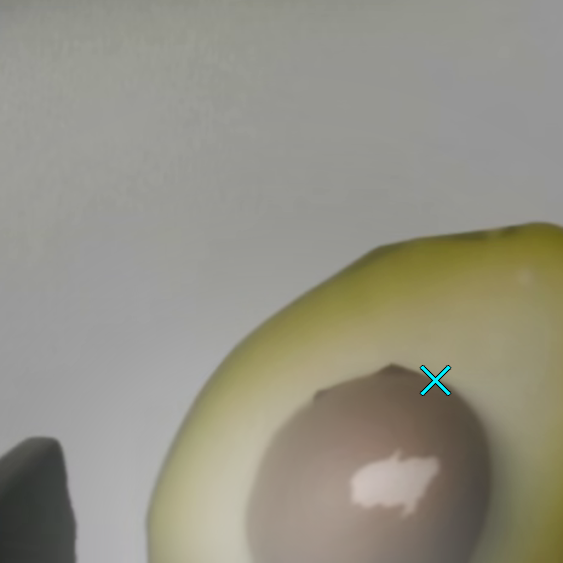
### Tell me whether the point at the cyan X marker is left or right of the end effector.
For the point at the cyan X marker, it's right.

